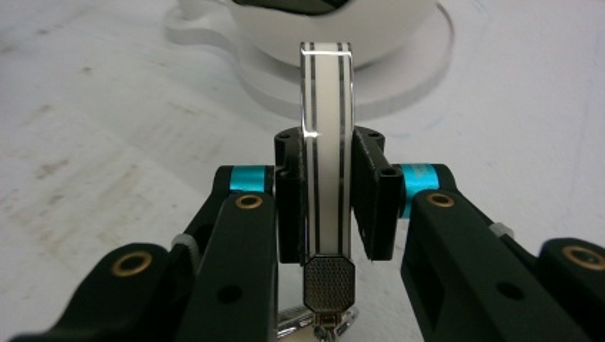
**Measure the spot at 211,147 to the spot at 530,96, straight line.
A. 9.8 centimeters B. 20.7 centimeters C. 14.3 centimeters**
B

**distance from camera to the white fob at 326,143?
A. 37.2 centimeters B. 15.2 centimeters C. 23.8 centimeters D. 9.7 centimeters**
D

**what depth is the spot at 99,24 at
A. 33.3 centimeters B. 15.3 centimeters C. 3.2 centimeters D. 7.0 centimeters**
A

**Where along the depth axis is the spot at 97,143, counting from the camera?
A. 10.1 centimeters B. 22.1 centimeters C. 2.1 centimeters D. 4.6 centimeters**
B

